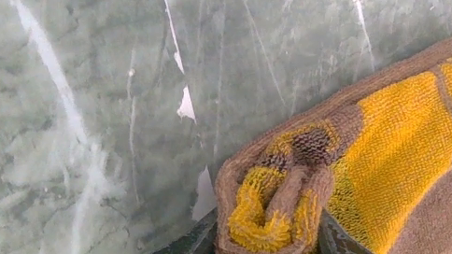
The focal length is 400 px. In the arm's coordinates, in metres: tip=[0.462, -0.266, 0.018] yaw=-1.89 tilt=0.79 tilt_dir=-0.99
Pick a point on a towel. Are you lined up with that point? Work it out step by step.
Towel: at (418, 154)
Where the gripper would land if lowered vertically: (257, 198)
Offset right in the picture ≈ 0.059 m
Offset up in the picture ≈ 0.016 m
Picture right, in the arm's axes = (cos(yaw), sin(yaw)) = (cos(-1.89), sin(-1.89)) = (-0.314, -0.949)
Picture up, in the arm's axes = (-sin(yaw), cos(yaw)) = (0.949, -0.314)
Move = offset right · picture right + offset up · picture up = 0.059 · (-0.314, -0.949) + 0.016 · (0.949, -0.314) = (-0.003, -0.061) m
New position = tip + move = (0.462, -0.266) + (-0.003, -0.061) = (0.459, -0.327) m
Distance to move = √((-0.003)² + (-0.061)²) = 0.061 m
Lined up (within 0.02 m)? 0.061 ≥ 0.02, so no
